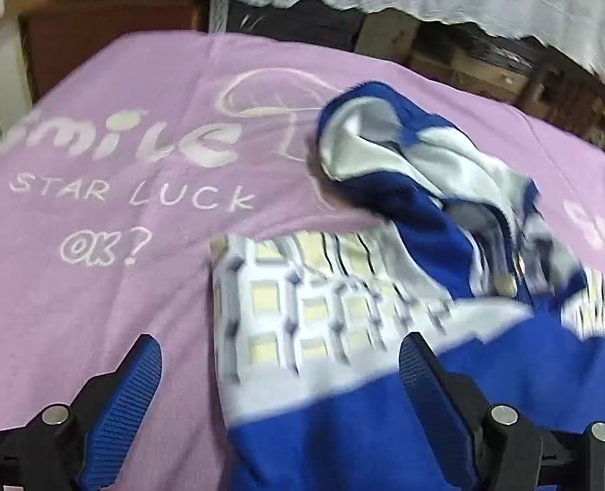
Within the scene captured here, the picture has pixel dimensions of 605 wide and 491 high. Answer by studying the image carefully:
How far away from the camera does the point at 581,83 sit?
2.323ft

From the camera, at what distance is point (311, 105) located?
37.3 cm

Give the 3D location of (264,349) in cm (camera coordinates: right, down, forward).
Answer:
(-1.7, 4.8, 17.0)

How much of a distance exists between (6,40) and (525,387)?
1409 millimetres

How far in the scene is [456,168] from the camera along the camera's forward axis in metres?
0.303

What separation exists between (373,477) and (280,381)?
2.38 inches

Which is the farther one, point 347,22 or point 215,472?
point 347,22

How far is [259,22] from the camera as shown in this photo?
966 mm

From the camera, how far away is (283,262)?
20.5 centimetres

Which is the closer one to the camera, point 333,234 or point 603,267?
point 333,234

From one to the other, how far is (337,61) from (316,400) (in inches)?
17.10

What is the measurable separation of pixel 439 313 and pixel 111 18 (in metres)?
1.132

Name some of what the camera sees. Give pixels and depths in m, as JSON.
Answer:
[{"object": "blue-and-white hooded jacket", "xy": [403, 289], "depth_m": 0.225}, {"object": "pink sheet", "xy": [5, 283], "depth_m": 0.173}]

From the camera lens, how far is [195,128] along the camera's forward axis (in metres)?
0.309

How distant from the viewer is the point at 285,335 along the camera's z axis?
18.0 cm

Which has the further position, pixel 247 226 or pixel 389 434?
pixel 247 226

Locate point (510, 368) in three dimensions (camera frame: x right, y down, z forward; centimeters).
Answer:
(11.2, 6.6, 17.2)

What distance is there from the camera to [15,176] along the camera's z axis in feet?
0.747
